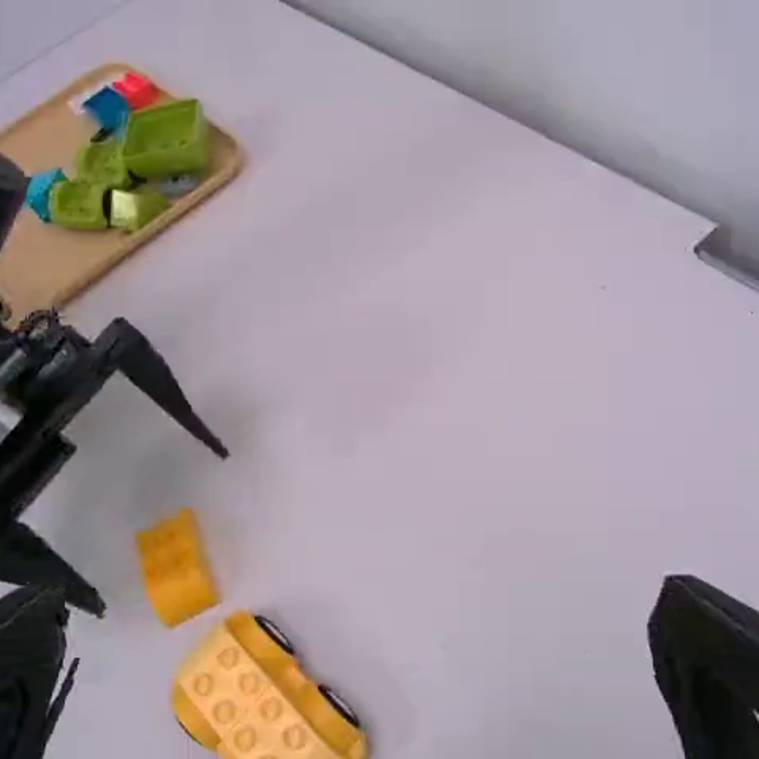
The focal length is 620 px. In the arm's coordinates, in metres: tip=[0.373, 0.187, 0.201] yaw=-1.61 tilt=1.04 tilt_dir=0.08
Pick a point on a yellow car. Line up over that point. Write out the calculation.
Yellow car: at (245, 699)
Where the gripper would land: (467, 727)
Error right in the image ~ -0.098 m
Error up in the image ~ 0.011 m
Image right, in the arm's axes = (cos(yaw), sin(yaw)) = (cos(-1.61), sin(-1.61)) = (-0.039, -0.999)
Image up, in the arm's axes = (-sin(yaw), cos(yaw)) = (0.999, -0.039)
Move = error right * image right + error up * image up = -0.098 * (-0.039, -0.999) + 0.011 * (0.999, -0.039) = (0.015, 0.097) m
Goal = tip + move = (0.373, 0.187) + (0.015, 0.097) = (0.388, 0.284) m
Distance to move = sqrt(0.015**2 + 0.097**2) = 0.098 m
Lined up before moving (within 0.02 m)? 0.098 >= 0.02, so no
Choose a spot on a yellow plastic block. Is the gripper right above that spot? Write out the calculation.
Yellow plastic block: at (182, 592)
Where the gripper would land: (467, 727)
Error right in the image ~ -0.146 m
Error up in the image ~ 0.067 m
Image right, in the arm's axes = (cos(yaw), sin(yaw)) = (cos(-1.61), sin(-1.61)) = (-0.039, -0.999)
Image up, in the arm's axes = (-sin(yaw), cos(yaw)) = (0.999, -0.039)
Move = error right * image right + error up * image up = -0.146 * (-0.039, -0.999) + 0.067 * (0.999, -0.039) = (0.073, 0.143) m
Goal = tip + move = (0.373, 0.187) + (0.073, 0.143) = (0.446, 0.330) m
Distance to move = sqrt(0.073**2 + 0.143**2) = 0.161 m
Lined up (within 0.02 m)? 0.161 >= 0.02, so no
